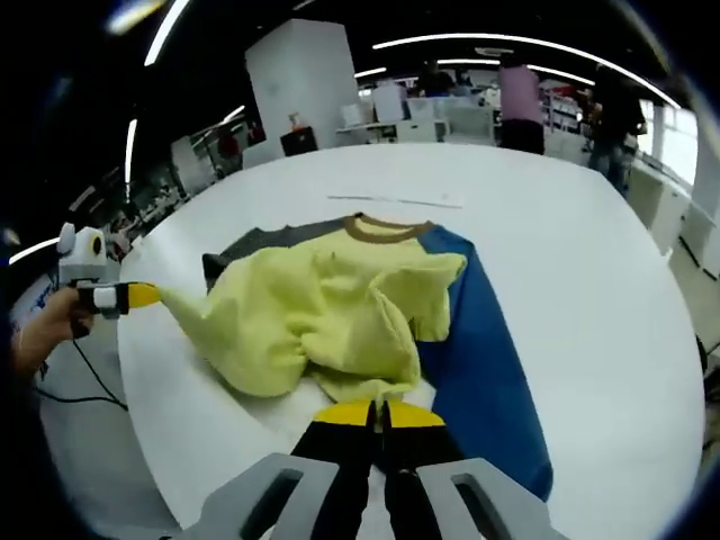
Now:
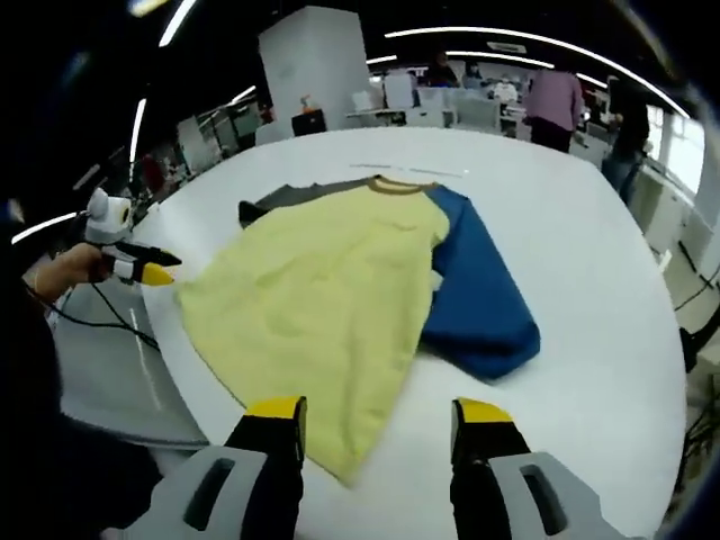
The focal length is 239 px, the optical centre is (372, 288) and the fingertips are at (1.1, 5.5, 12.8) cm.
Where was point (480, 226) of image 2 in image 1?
[483, 279]
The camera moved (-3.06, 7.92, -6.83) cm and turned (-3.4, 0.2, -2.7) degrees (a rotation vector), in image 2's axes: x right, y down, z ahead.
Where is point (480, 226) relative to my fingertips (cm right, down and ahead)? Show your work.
Match in image 1: (483, 279)
Lens distortion: too large to triangulate
Depth ≈ 28.4 cm
Right of the camera ≈ 14.2 cm
Down from the camera ≈ -8.1 cm
From the fingertips = (right, down, depth) − fingertips = (14.2, -8.1, 28.4) − (1.1, 5.5, 12.8) = (13.1, -13.6, 15.6) cm
Would closing now pinch that exact spot? no
